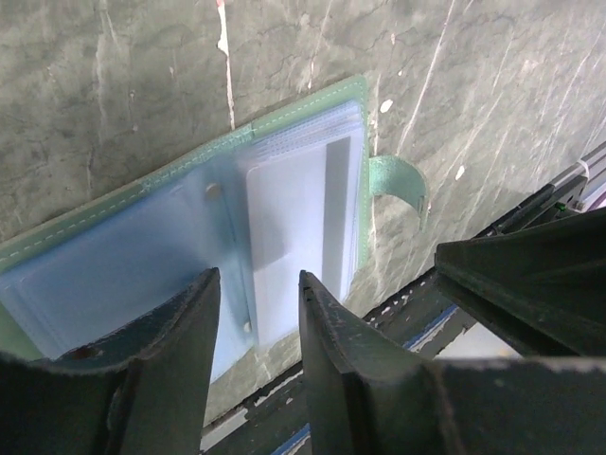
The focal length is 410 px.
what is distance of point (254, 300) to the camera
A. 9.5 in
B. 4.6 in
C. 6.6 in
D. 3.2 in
C
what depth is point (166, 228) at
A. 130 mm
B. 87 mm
A
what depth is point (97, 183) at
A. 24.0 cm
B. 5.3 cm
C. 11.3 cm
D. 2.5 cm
C
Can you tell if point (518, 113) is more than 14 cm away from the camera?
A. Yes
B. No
A
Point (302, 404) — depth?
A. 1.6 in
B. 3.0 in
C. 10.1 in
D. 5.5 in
C
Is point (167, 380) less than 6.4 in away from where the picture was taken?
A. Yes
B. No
A
